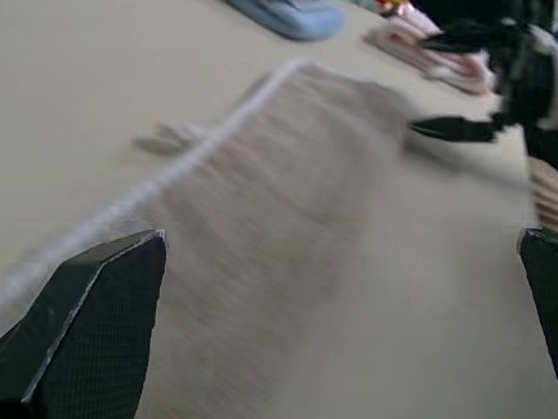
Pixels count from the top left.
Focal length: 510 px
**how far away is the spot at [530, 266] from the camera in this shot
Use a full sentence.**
From the lens, the spot at [530, 266] is about 3.8 inches away.

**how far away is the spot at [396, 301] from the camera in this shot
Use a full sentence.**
From the lens, the spot at [396, 301] is about 10.0 inches away.

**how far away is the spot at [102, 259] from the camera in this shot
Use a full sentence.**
From the lens, the spot at [102, 259] is about 3.1 inches away.

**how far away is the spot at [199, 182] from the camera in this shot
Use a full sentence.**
From the lens, the spot at [199, 182] is about 10.3 inches away.

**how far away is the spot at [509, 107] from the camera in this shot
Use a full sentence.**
From the lens, the spot at [509, 107] is about 15.4 inches away.

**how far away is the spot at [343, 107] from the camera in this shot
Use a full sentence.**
From the lens, the spot at [343, 107] is about 16.8 inches away.

